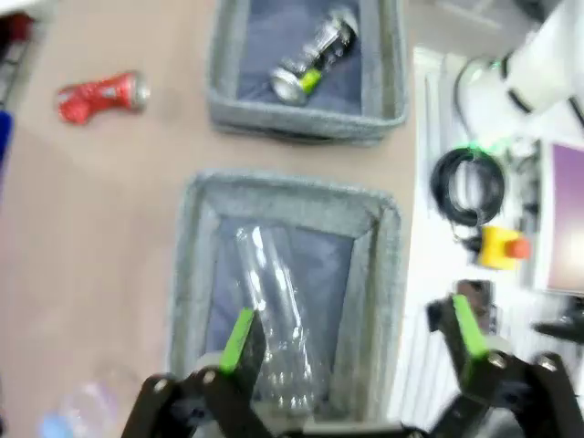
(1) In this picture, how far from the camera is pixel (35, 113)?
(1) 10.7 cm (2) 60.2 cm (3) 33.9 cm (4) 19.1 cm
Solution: 3
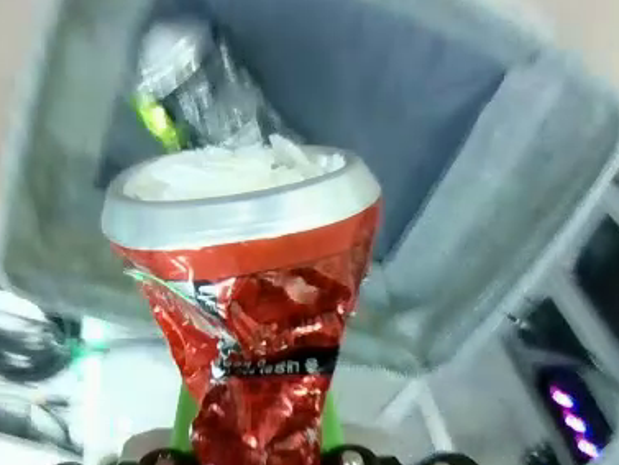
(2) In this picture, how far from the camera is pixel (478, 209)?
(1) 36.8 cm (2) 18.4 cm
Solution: 1
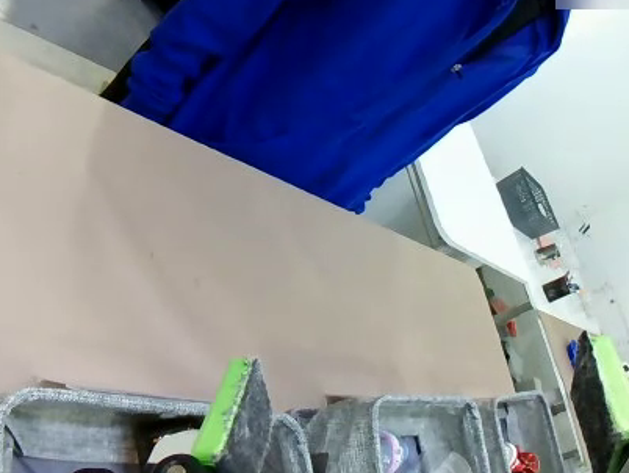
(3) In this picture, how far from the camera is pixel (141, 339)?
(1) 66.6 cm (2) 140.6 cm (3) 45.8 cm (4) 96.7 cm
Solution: 3
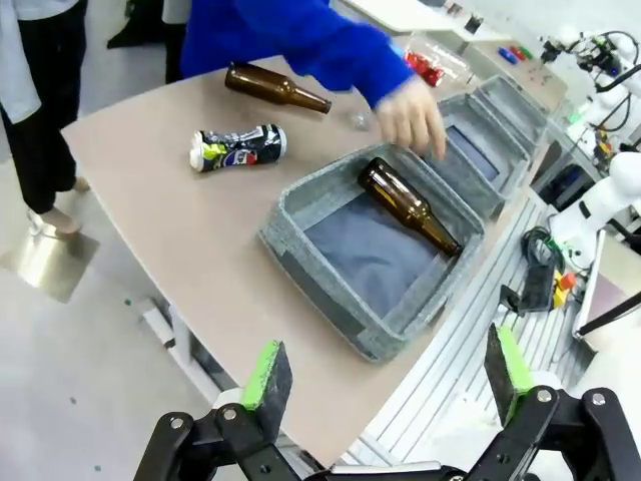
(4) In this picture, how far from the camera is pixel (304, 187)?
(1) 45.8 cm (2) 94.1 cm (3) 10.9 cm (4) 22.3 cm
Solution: 1
